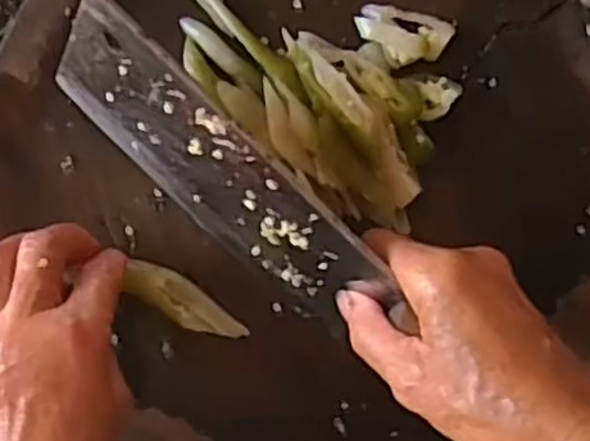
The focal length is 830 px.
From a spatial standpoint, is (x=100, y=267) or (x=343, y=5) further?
(x=343, y=5)

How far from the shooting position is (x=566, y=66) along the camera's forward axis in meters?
0.453

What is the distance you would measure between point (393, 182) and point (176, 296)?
0.421 ft

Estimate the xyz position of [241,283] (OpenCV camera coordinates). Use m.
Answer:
(-0.029, 0.034, 0.448)

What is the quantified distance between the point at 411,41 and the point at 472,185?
84 millimetres

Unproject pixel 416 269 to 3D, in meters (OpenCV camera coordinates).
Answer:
(0.049, 0.020, 0.333)

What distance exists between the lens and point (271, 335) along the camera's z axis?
447mm

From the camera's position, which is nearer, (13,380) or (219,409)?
(13,380)

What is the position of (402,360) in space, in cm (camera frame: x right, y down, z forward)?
(4.4, 5.7, 33.8)

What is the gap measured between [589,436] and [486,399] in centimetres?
3.9

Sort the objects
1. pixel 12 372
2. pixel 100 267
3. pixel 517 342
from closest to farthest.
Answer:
1. pixel 517 342
2. pixel 12 372
3. pixel 100 267

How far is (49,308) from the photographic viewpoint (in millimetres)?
365

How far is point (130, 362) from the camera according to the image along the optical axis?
44.0 cm

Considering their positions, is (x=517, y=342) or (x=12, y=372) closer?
(x=517, y=342)

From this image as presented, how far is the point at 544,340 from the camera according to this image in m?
0.321

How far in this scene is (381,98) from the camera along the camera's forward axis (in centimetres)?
42.8

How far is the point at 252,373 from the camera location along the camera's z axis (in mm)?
447

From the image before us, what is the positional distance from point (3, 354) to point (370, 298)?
15.7 centimetres

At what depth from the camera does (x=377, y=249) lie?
1.160 feet

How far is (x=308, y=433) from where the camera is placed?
445 mm

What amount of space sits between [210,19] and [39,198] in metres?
0.130

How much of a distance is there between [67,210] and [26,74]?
2.92 inches

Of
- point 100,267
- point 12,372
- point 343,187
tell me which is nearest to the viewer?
point 12,372
